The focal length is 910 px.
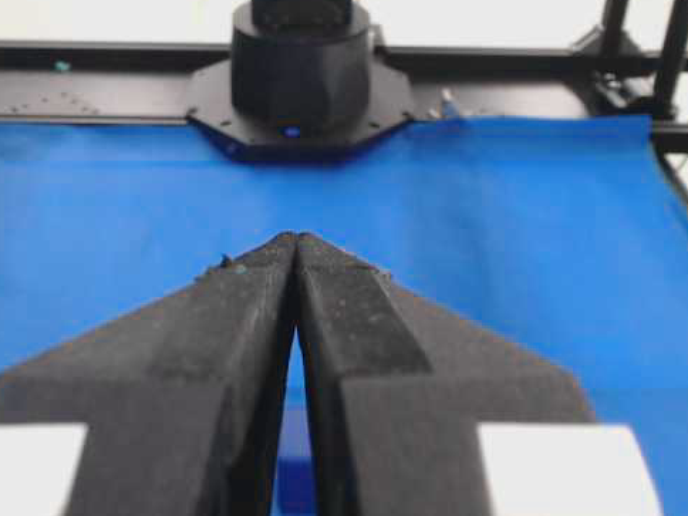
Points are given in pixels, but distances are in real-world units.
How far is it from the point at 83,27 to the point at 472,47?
195.0 cm

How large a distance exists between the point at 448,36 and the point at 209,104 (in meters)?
1.849

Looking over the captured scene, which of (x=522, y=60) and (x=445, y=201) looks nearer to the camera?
(x=445, y=201)

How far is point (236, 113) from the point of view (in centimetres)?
78.5

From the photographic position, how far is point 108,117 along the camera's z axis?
0.800 m

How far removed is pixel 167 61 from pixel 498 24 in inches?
73.96

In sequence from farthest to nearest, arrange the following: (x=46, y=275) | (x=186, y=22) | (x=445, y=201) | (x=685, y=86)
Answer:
1. (x=186, y=22)
2. (x=685, y=86)
3. (x=445, y=201)
4. (x=46, y=275)

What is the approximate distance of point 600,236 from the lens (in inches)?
27.51

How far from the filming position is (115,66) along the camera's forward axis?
3.027ft

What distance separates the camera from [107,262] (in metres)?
0.646

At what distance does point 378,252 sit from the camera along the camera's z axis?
2.202 ft

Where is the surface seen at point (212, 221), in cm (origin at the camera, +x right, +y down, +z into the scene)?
(-10.1, -2.8, 69.4)

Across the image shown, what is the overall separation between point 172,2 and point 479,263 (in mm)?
2377

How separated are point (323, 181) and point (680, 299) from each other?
0.284 m

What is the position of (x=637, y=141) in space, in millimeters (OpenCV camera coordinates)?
(254, -101, 799)

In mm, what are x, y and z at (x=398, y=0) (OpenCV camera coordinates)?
(168, -789, 2761)

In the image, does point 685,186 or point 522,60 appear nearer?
point 685,186

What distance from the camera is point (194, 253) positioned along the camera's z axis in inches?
25.93

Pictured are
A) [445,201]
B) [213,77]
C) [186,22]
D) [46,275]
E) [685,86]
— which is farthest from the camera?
[186,22]

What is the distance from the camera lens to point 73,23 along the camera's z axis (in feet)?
8.683

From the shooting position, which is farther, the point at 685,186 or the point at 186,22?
the point at 186,22

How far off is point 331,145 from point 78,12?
7.282 feet

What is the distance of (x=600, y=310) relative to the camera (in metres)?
0.626
